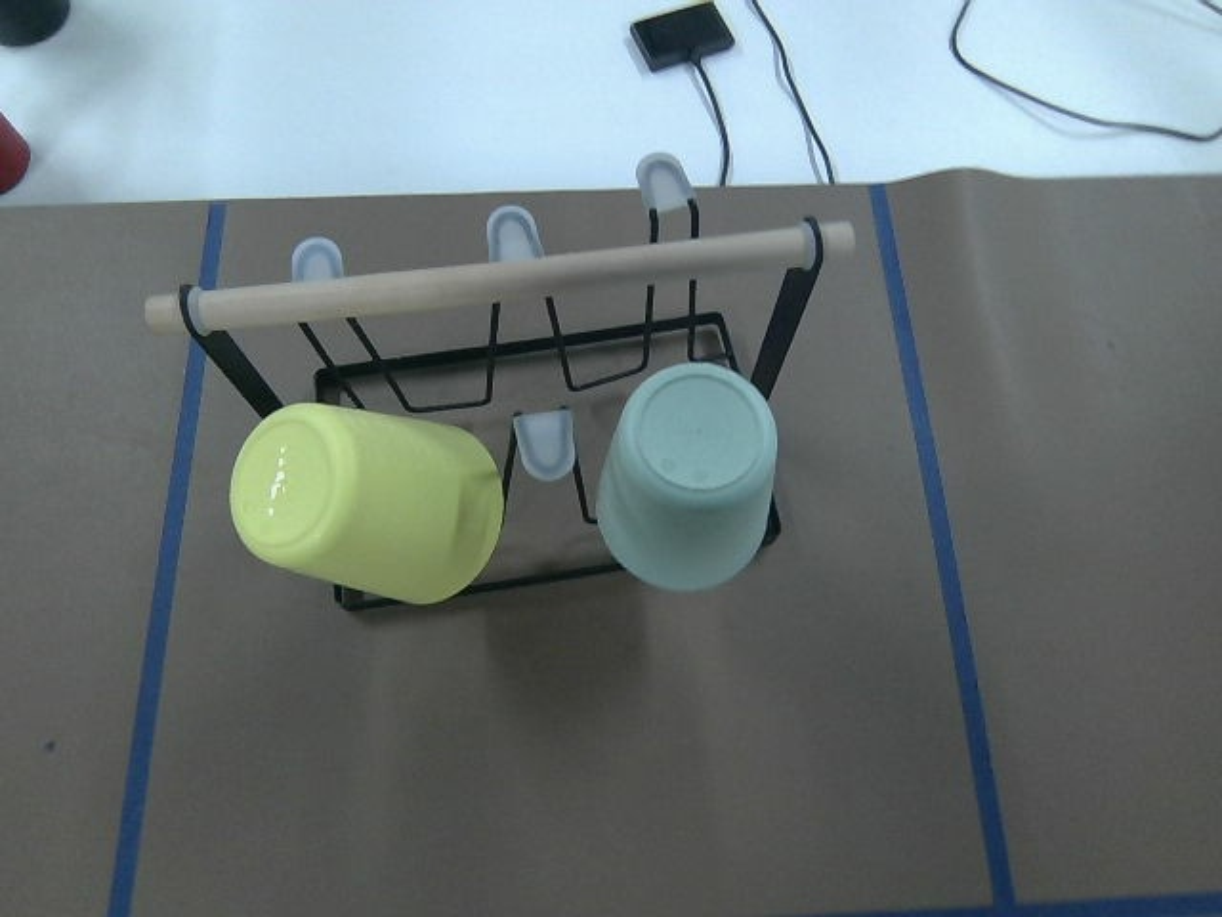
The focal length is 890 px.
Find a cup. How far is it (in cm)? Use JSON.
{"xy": [379, 505], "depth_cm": 30.7}
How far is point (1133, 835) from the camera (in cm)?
41.8
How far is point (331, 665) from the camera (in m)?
0.44
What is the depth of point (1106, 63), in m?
0.72
